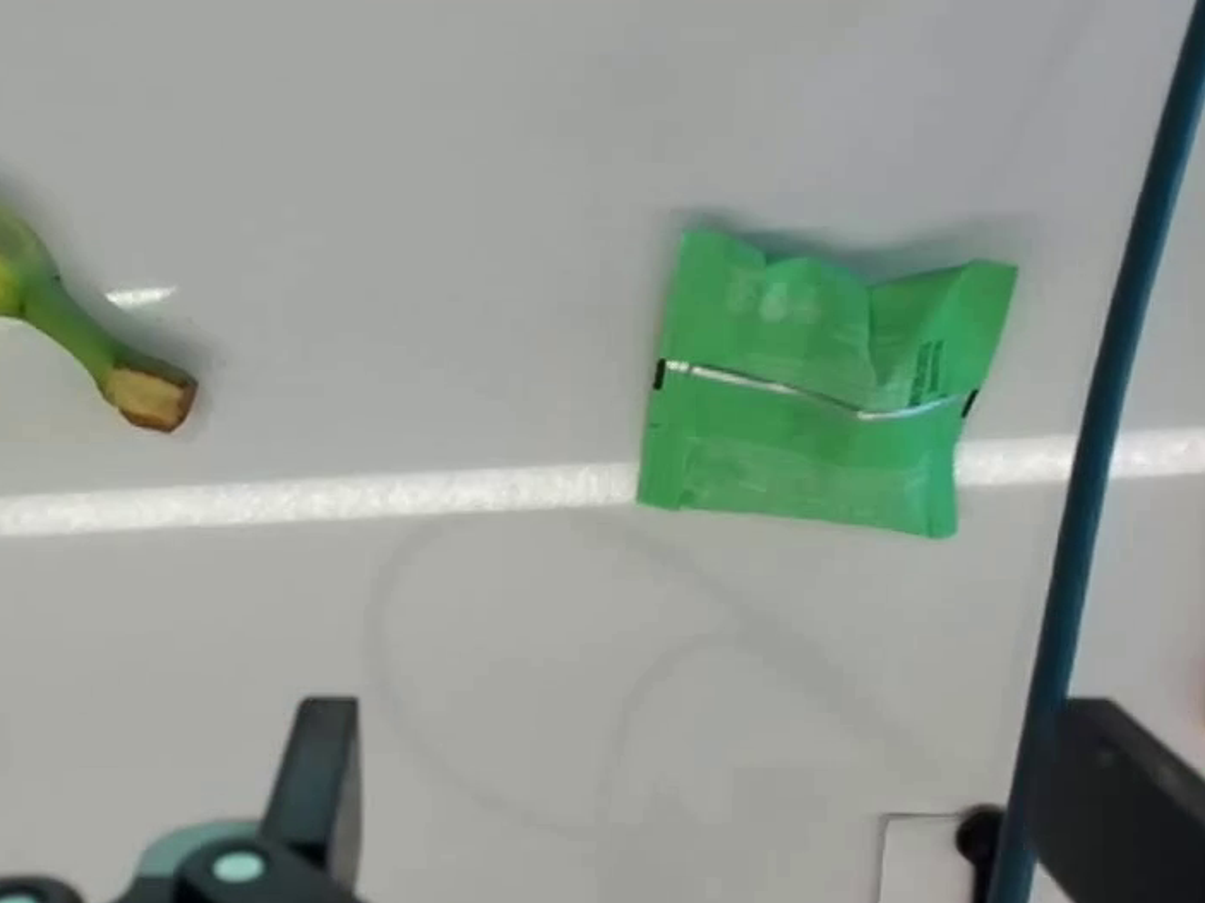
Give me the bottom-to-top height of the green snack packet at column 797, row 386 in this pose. 25 millimetres
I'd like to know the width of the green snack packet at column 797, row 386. 94 millimetres
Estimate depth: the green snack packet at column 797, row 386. 382 millimetres
